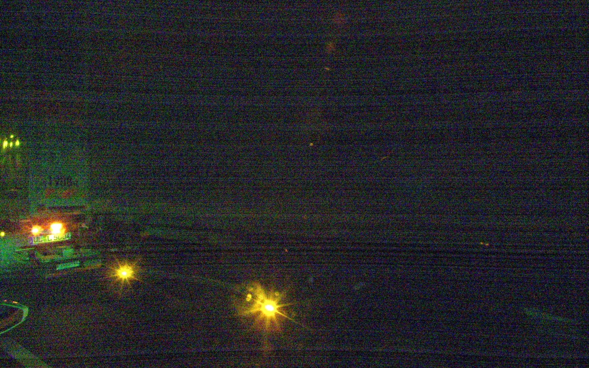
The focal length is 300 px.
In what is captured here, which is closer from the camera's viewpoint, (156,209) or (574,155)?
(574,155)

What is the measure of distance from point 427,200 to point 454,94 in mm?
475

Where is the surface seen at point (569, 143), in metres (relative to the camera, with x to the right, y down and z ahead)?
(1.07, -0.17, 1.17)

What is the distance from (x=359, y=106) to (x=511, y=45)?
67 centimetres

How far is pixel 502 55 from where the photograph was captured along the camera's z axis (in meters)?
1.23

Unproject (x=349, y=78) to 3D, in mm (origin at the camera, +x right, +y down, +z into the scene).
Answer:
(284, -553, 1557)

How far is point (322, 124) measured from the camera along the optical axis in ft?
5.61

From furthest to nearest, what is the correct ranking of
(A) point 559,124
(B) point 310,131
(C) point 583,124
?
(B) point 310,131 → (A) point 559,124 → (C) point 583,124

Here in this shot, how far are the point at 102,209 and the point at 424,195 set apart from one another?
3.07 m

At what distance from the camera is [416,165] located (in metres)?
1.48

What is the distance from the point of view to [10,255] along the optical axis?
195 inches

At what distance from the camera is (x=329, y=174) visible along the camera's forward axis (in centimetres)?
166

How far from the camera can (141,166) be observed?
8.91ft

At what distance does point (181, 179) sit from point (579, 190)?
231 centimetres

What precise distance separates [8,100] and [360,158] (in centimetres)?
561

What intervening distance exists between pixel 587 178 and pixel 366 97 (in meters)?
0.99

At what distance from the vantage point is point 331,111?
1667 mm

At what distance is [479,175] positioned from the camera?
51.0 inches

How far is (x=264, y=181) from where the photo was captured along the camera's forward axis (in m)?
2.02

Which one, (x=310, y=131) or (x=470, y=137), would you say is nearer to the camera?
(x=470, y=137)

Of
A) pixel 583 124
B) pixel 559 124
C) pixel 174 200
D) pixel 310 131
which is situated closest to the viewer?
pixel 583 124

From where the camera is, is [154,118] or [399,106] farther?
[154,118]

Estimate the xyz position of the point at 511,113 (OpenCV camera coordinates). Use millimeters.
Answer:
(904, -304, 1259)
